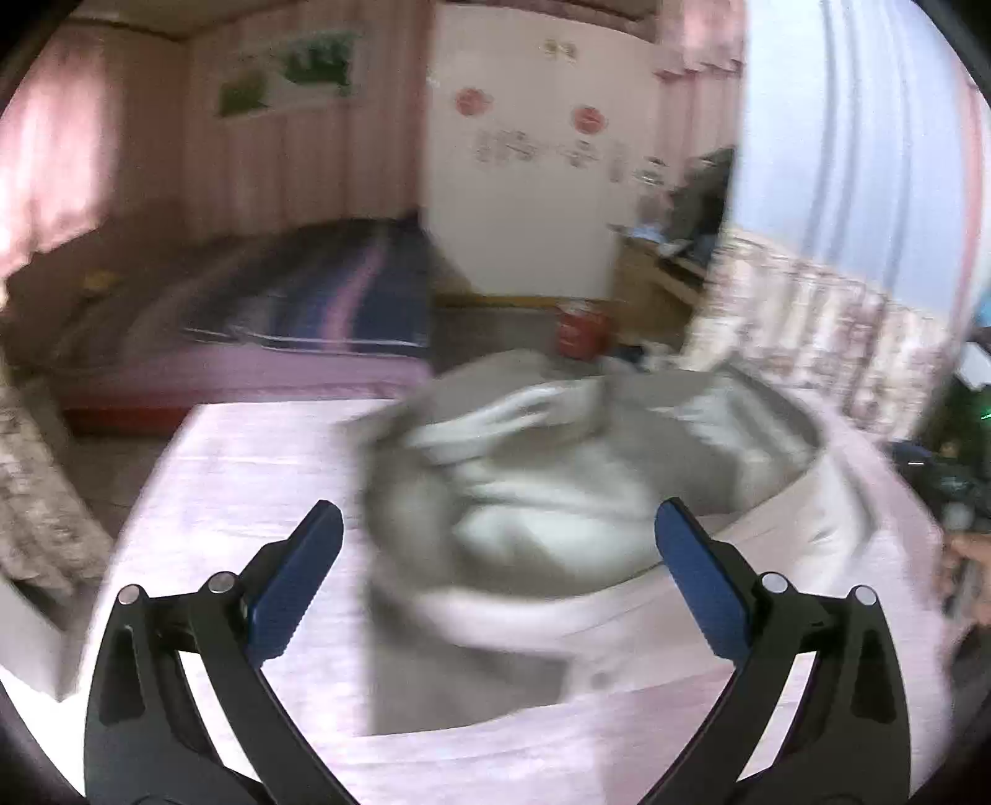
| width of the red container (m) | 0.29 |
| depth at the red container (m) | 2.04 |
